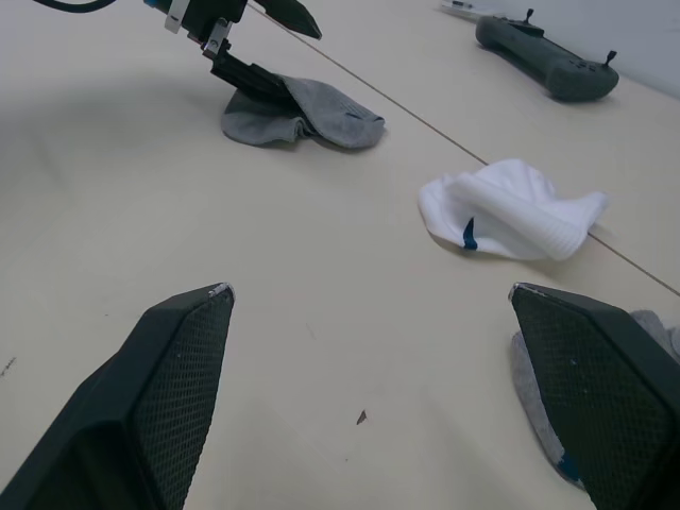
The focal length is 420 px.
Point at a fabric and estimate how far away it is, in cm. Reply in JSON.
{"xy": [504, 209], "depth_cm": 26.2}
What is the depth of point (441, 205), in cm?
28.3
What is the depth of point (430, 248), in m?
0.264
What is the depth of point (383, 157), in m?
0.337
